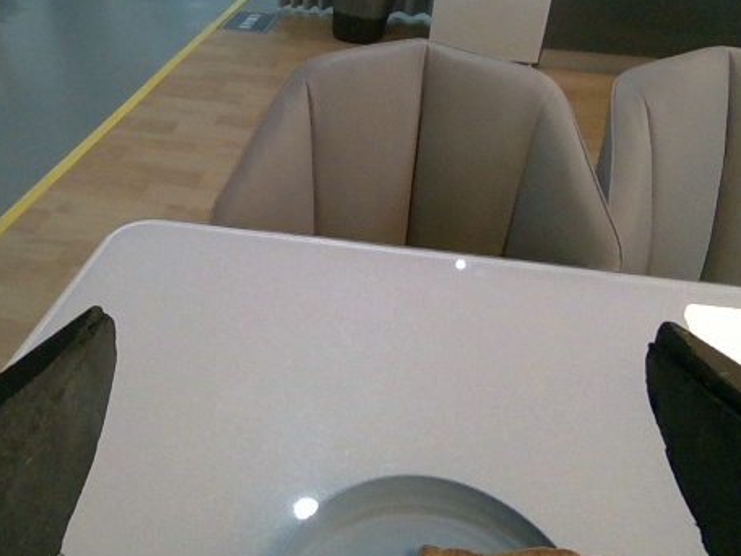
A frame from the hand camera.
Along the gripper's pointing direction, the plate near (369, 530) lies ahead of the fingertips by 0.185 metres.
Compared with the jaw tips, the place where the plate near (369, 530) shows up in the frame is lower.
